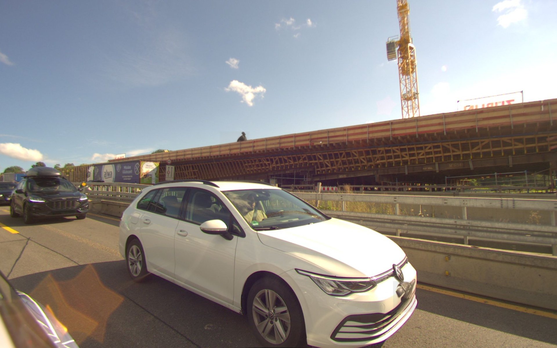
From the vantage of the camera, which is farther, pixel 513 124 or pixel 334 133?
pixel 334 133

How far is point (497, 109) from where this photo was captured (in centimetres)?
1826

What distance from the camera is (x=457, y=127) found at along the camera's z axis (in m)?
19.5

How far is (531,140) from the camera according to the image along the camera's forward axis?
19.8 meters

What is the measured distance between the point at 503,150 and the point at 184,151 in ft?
111

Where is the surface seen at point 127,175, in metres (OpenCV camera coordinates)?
(-18.36, 0.28, 36.32)

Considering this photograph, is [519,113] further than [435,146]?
No

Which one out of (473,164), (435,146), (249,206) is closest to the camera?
(249,206)

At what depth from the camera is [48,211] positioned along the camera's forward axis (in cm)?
1019

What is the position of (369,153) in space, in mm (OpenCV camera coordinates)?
(8813, -1788, 26824)

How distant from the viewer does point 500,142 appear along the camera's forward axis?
20.8 metres

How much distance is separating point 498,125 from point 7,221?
25912 millimetres

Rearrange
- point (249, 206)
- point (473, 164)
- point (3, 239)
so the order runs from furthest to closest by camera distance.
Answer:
point (473, 164) > point (3, 239) > point (249, 206)

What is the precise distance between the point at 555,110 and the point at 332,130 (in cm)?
1410

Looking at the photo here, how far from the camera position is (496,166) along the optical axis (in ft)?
71.0

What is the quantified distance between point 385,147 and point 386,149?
19 cm

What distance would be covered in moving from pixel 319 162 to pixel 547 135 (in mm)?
16543

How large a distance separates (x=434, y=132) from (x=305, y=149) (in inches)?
420

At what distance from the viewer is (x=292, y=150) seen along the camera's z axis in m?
28.5

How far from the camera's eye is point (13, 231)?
894 cm

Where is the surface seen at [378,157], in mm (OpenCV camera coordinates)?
(9024, -1302, 25038)

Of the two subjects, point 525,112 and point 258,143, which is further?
point 258,143

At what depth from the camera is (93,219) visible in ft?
39.0
